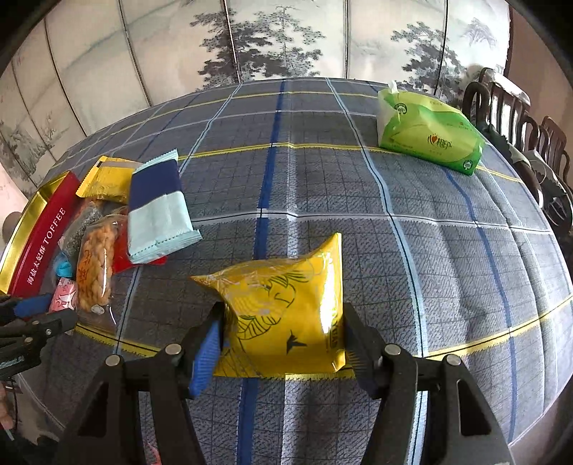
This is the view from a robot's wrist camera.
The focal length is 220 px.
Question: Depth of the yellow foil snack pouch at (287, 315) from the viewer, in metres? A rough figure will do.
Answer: Depth: 0.09m.

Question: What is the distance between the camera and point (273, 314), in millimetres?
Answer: It's 94mm away.

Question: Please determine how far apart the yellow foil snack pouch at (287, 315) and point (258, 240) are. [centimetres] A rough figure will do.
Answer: 8cm or so.

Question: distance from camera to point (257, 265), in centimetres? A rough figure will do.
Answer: 11cm, roughly.

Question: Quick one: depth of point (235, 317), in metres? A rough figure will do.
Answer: I'd estimate 0.09m.

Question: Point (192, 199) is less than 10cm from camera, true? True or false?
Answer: false

